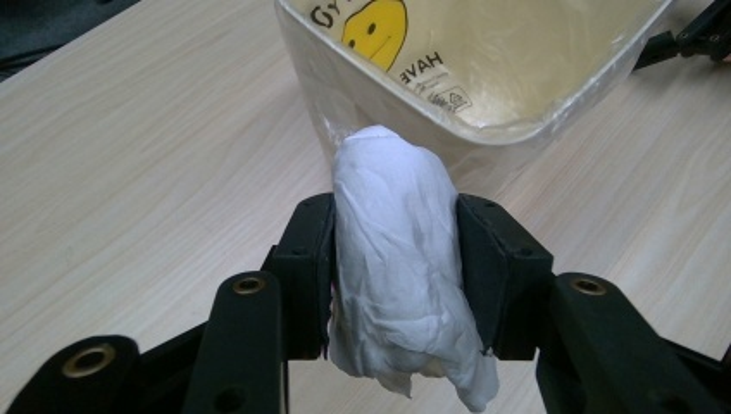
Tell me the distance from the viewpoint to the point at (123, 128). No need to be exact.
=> 337 millimeters.
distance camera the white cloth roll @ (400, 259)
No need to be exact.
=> 90 millimeters.
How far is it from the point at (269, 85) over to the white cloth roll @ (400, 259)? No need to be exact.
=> 307 millimeters.
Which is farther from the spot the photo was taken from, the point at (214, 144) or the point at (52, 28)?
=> The point at (52, 28).
